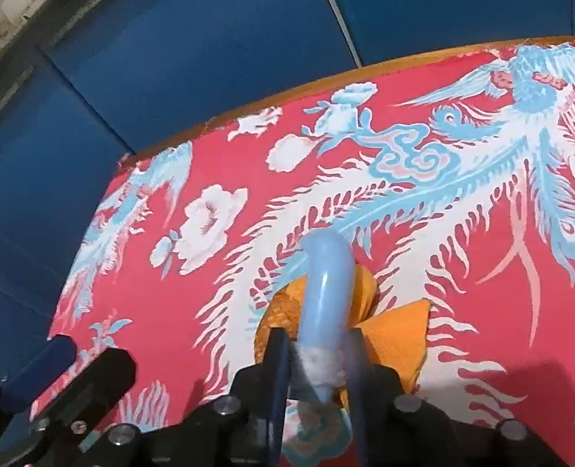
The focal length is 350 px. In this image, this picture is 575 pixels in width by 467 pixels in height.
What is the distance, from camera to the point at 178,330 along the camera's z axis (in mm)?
196

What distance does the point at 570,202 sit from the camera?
12.4cm

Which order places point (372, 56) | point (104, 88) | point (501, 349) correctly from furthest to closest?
point (372, 56)
point (104, 88)
point (501, 349)

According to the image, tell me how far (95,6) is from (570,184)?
0.53 metres

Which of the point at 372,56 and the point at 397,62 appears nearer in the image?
the point at 397,62

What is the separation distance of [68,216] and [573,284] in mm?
721

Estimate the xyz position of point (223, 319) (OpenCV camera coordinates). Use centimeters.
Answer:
(-3.6, 4.7, 18.4)

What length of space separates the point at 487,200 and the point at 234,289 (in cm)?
14.2

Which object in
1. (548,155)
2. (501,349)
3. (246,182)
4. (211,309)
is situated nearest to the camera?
(501,349)

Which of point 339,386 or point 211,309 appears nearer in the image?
point 339,386

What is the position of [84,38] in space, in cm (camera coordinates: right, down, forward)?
(-28.8, -27.3, 36.9)

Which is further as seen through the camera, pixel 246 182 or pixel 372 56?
pixel 372 56

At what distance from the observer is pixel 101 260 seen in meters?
0.29

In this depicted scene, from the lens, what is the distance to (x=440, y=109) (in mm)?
196

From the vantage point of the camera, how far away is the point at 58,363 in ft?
0.49

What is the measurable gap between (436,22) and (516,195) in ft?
1.44

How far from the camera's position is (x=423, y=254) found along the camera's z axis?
0.15 meters

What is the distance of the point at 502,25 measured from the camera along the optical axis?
429 millimetres

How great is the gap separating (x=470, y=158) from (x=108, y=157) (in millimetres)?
538

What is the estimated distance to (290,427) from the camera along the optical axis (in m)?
0.13

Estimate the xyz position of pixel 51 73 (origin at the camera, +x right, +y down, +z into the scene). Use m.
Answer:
(-0.354, -0.239, 0.389)

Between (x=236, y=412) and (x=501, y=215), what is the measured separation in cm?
14.0

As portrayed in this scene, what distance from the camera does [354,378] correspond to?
8.7 centimetres
